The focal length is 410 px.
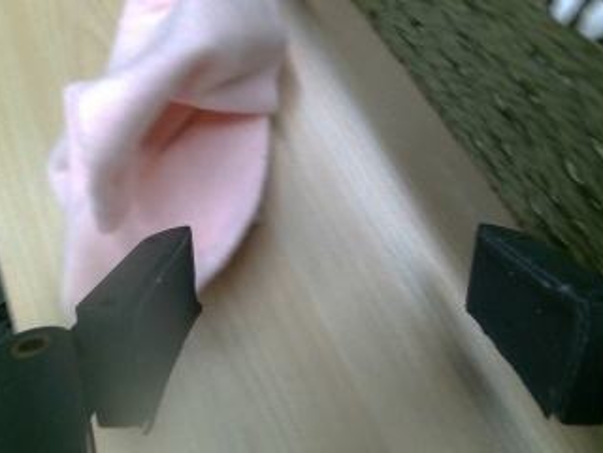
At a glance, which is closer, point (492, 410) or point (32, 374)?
point (32, 374)

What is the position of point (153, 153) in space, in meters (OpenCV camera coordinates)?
(-0.056, -0.028, 0.155)

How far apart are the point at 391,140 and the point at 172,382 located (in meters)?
0.115

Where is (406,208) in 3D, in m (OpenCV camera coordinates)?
(0.036, -0.006, 0.140)

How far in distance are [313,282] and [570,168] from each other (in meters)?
0.081

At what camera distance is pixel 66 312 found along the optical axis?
143 mm

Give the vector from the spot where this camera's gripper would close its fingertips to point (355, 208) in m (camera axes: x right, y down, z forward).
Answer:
(0.011, -0.013, 0.031)

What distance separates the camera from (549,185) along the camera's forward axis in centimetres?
10.7

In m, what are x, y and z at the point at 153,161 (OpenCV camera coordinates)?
(-0.057, -0.025, 0.156)

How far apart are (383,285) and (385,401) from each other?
0.117 ft

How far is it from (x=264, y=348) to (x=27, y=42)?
18.5cm

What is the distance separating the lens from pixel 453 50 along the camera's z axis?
0.379ft

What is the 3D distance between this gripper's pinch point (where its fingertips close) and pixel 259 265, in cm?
4.1

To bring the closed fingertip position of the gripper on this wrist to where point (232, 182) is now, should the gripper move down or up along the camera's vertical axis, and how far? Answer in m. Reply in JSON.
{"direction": "up", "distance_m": 0.023}

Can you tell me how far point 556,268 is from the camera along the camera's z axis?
75mm

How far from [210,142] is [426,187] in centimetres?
8.1

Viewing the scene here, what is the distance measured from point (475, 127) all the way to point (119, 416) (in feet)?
0.393

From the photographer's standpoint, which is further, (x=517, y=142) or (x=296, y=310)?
(x=296, y=310)

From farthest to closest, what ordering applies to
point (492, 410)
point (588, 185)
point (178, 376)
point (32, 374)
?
1. point (178, 376)
2. point (492, 410)
3. point (588, 185)
4. point (32, 374)

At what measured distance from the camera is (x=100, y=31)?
18.7 cm

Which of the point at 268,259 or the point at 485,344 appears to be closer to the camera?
the point at 485,344

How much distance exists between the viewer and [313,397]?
0.131 m

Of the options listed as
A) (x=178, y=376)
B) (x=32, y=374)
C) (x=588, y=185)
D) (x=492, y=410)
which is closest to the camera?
(x=32, y=374)

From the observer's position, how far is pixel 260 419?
13.3 centimetres

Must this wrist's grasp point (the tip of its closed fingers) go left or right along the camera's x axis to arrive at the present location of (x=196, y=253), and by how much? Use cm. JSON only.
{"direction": "left", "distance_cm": 4.4}

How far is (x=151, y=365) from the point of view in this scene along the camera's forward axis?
7.5 cm

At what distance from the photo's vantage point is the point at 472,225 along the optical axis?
135mm
